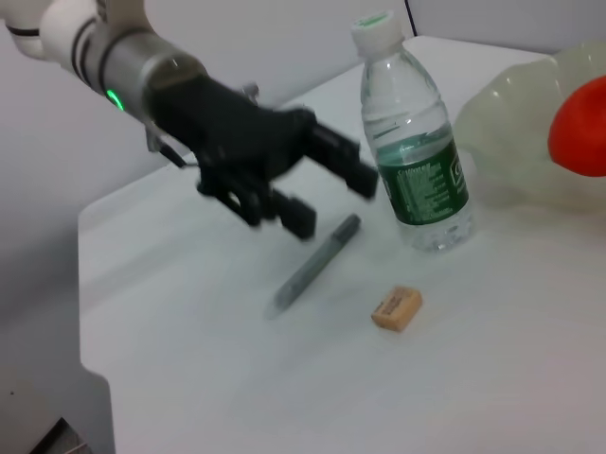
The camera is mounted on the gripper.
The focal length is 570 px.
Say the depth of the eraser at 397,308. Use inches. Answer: 15.6 in
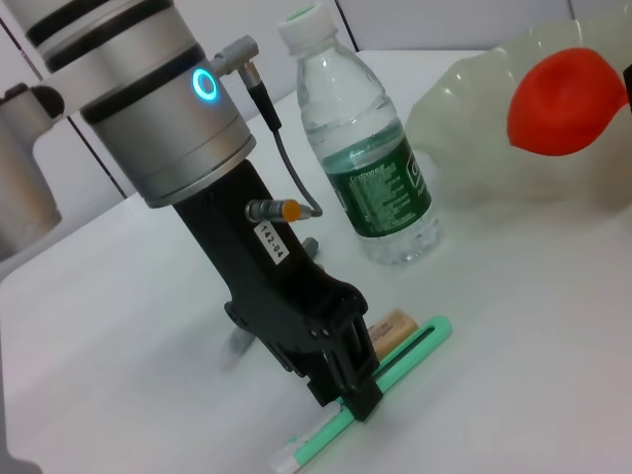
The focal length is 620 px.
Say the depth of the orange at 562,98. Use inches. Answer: 16.5 in
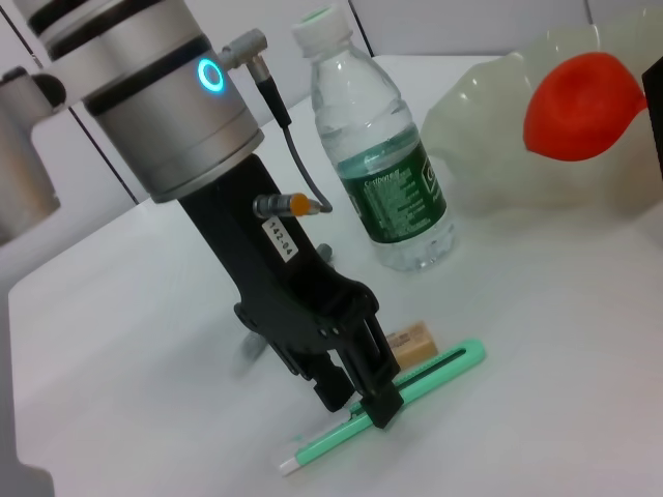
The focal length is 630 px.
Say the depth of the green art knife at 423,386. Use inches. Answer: 13.3 in
